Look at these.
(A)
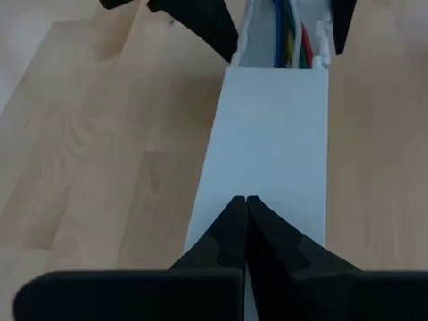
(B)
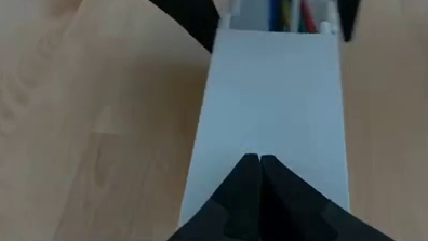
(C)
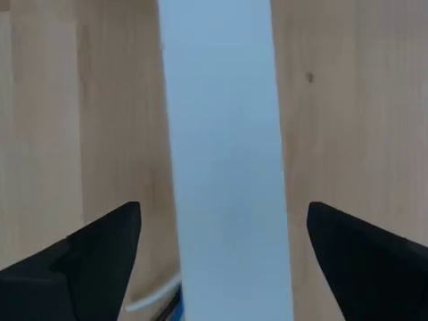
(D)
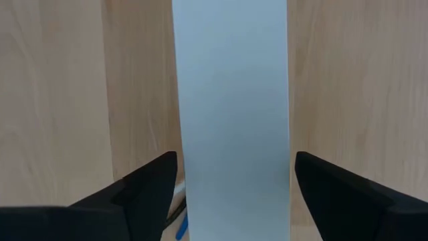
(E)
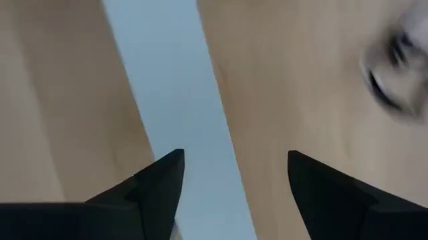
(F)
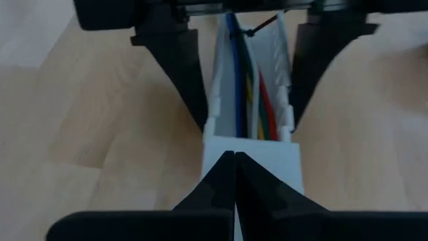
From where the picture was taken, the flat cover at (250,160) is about 9 cm away.
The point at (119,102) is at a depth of 20 cm.
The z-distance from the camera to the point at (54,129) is 18 cm.
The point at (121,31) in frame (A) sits 29 cm from the camera.
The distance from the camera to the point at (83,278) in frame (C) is 6 cm.
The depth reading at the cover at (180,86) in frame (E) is 12 cm.
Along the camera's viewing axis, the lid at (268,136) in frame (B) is 12 cm out.
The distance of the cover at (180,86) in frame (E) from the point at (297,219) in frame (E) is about 19 cm.
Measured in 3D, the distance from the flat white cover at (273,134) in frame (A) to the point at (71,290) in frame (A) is 10 cm.
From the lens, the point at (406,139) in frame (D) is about 15 cm away.
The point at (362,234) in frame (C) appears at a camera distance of 8 cm.
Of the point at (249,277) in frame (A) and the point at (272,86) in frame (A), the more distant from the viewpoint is the point at (272,86) in frame (A).
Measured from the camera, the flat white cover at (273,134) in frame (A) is 12 cm away.
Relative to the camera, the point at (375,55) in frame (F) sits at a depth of 23 cm.
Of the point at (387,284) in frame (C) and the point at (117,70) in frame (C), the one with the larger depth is the point at (117,70) in frame (C).
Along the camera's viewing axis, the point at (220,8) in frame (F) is 14 cm out.
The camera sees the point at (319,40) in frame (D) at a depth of 14 cm.
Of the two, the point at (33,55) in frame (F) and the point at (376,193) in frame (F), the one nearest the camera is the point at (376,193) in frame (F).
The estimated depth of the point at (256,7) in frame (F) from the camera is 13 cm.
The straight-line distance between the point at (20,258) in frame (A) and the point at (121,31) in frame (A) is 22 cm.
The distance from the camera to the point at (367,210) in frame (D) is 6 cm.
